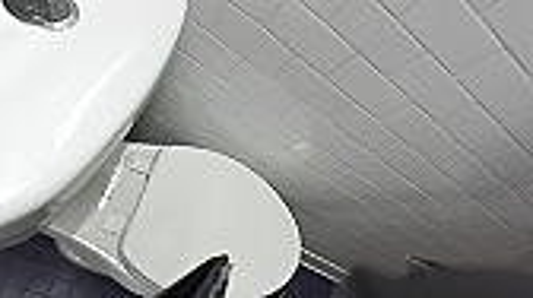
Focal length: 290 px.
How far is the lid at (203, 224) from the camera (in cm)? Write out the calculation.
Actual size ≈ 40.9 cm
Opposite edges: (144, 199), (295, 265)
Size in pixels = sqrt((295 - 144)^2 + (265 - 199)^2) = 165 px
Depth = focal length * actual size / size in pixels = 290 * 40.9 / 165 = 71.9 cm
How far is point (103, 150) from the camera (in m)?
0.253
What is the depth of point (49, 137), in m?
0.219
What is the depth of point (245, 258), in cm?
69.2
